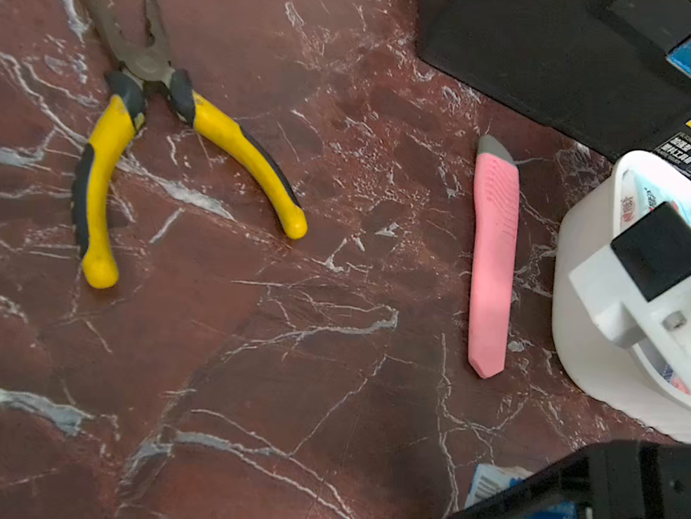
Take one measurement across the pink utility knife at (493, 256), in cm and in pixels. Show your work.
Real size ~ 15.4 cm
Opposite edges: (489, 376), (498, 142)
Apparent size = sqrt((498 - 489)**2 + (376 - 142)**2) = 234 px
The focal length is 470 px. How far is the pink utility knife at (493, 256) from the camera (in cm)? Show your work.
Depth = focal length * real size / apparent size = 470 * 15.4 / 234 = 30.9 cm
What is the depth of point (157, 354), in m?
0.20
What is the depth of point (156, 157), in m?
0.23
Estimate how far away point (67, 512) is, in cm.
17.0
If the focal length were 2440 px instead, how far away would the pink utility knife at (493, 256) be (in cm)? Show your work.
Depth = focal length * real size / apparent size = 2440 * 15.4 / 234 = 160.6 cm
